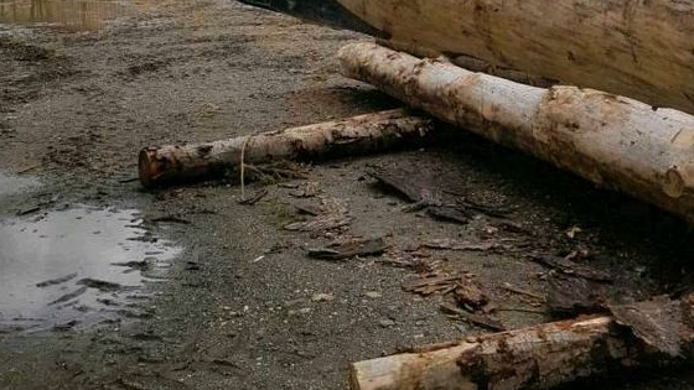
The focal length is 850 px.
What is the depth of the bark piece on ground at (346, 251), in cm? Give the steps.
Opposite edges: (306, 254), (386, 245)
True span ≈ 38.6 cm
Apparent span = √((386 − 306)² + (254 − 245)²) = 81 px
Distance from the camera = focal length × true span ÷ apparent span = 850 × 38.6 ÷ 81 = 405.1 cm
